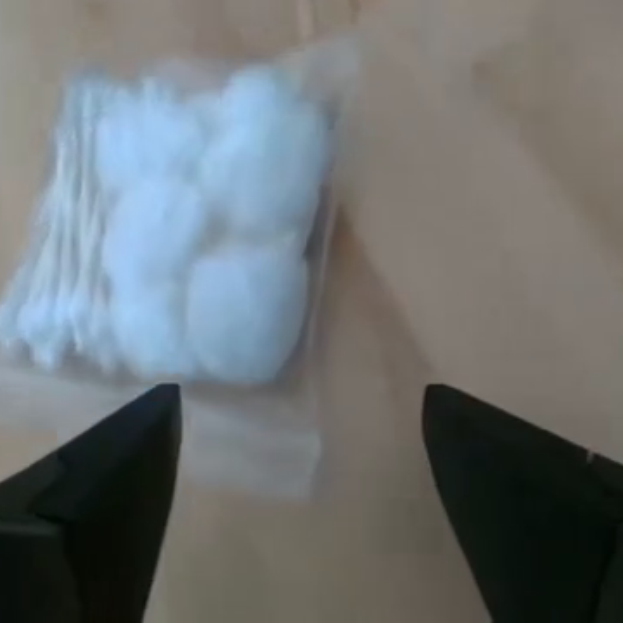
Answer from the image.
How much higher or lower than the tool line is the packet at x=165, y=260, as seen by the wrist camera in m? Round it. Return JSON. Positive means down. -> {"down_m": -0.02}
What depth would a depth sensor at the camera report for the packet at x=165, y=260 in m? Round it. Return JSON. -> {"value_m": 0.13}
gripper to the packet at x=165, y=260: go left or go right? Return JSON. -> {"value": "left"}
